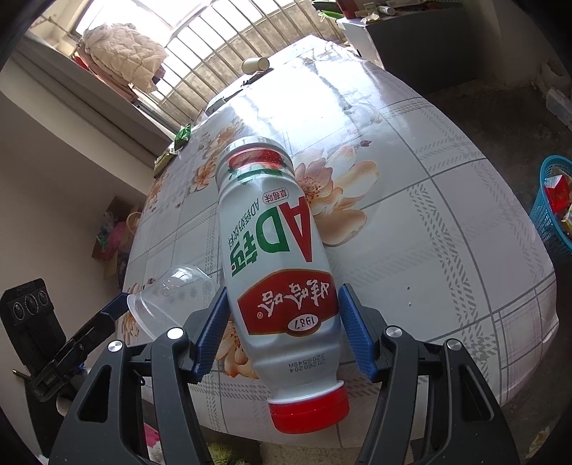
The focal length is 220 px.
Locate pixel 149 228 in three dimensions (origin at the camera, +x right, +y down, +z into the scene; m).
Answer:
(-0.270, -0.017, 0.388)

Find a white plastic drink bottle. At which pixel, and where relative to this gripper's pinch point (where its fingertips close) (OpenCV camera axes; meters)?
[275, 265], offset (-0.005, -0.024, -0.029)

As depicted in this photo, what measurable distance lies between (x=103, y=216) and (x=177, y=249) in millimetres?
1460

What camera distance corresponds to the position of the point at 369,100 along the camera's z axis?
0.188 m

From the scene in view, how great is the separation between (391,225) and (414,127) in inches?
3.78

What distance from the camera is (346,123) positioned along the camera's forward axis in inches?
7.58

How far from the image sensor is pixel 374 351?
6.7cm

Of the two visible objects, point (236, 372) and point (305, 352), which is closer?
point (305, 352)

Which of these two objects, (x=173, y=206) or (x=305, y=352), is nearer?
(x=305, y=352)

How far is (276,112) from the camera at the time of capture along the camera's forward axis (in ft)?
0.932

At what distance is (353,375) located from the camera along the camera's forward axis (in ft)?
0.345

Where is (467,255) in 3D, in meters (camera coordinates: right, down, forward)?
(0.105, 0.011, 0.093)

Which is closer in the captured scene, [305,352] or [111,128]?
[305,352]

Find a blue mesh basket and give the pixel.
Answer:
[552, 207]

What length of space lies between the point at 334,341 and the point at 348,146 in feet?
0.519

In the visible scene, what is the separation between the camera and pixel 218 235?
0.765 ft

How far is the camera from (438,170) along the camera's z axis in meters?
0.121

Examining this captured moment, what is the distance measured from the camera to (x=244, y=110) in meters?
0.365

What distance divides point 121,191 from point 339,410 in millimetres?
1465
